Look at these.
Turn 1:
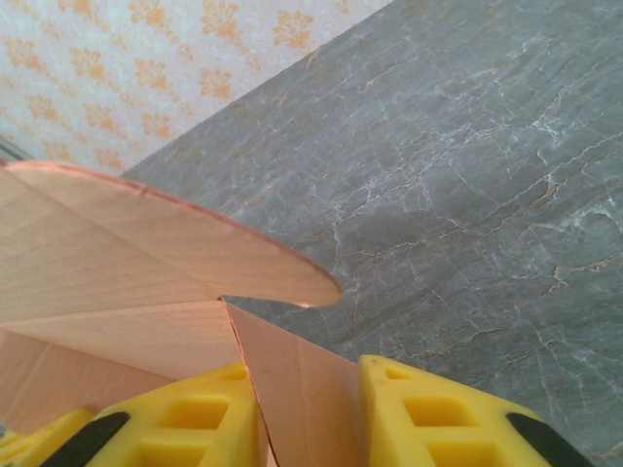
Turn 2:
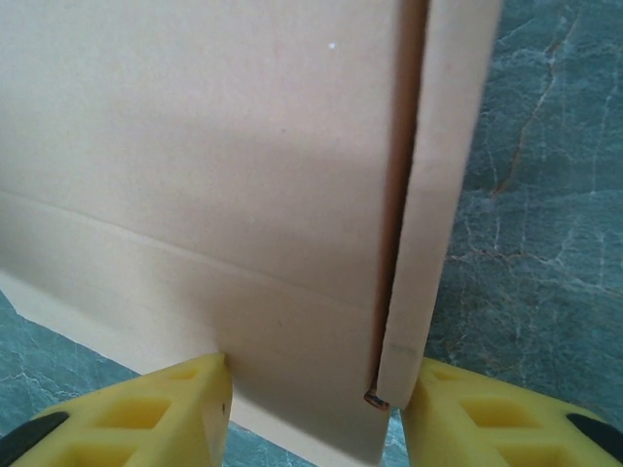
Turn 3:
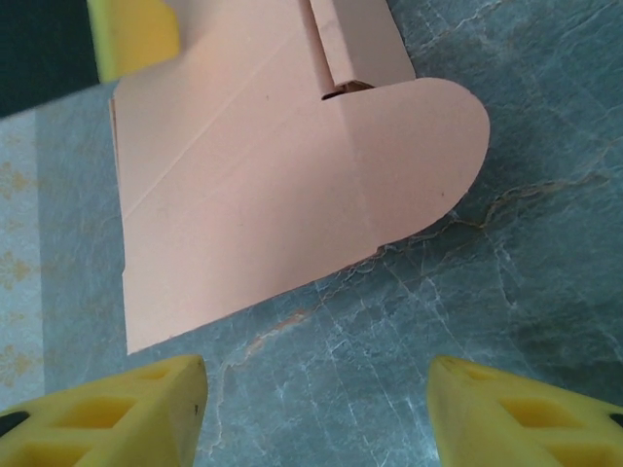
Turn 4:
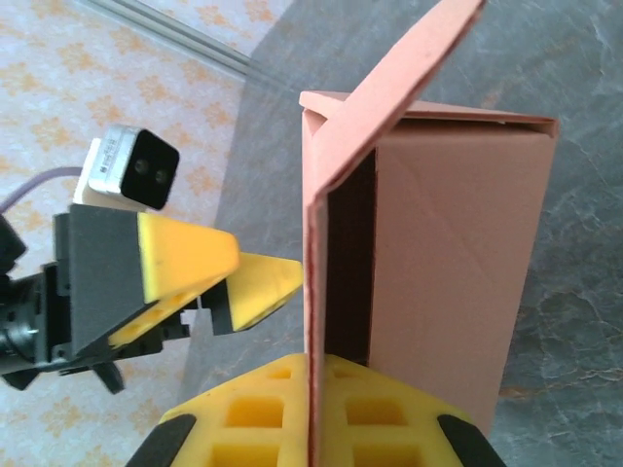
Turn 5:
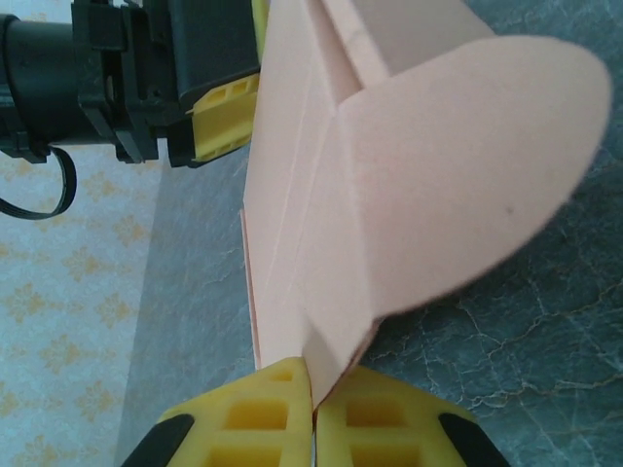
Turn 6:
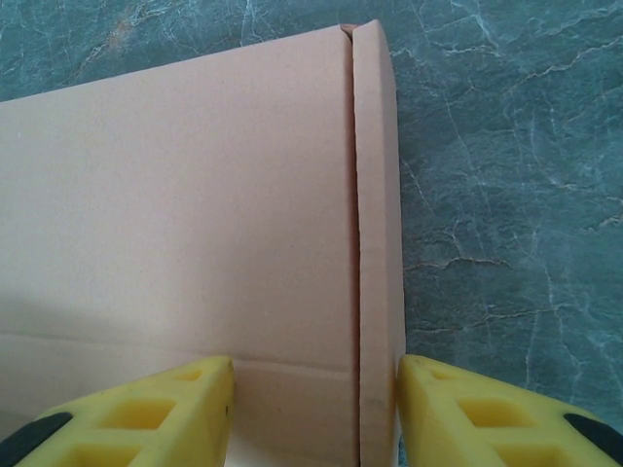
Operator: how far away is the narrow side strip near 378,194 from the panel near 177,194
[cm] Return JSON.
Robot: {"value_cm": 5}
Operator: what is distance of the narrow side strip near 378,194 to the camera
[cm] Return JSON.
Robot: {"value_cm": 8}
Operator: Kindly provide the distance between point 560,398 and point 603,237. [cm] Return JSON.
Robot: {"value_cm": 5}
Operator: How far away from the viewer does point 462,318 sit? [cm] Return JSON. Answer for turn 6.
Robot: {"value_cm": 11}
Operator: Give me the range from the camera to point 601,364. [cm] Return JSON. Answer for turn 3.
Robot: {"value_cm": 9}
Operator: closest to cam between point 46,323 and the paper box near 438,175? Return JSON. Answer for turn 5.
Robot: {"value": "paper box near 438,175"}
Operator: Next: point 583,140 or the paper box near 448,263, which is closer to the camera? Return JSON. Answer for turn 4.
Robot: {"value": "paper box near 448,263"}
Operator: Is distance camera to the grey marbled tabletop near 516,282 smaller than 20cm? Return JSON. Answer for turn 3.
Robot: {"value": true}
